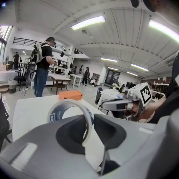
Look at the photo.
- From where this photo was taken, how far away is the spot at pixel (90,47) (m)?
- 2.719 m or so.
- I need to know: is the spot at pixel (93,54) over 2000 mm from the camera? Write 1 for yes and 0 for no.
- 1
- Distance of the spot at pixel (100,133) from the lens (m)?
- I'd estimate 0.082 m.
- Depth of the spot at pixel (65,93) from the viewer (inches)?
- I'd say 20.9 in.
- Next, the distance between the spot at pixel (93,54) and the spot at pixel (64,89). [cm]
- Approximately 390.5 cm.
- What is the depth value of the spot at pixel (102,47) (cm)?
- Maybe 235.8 cm.
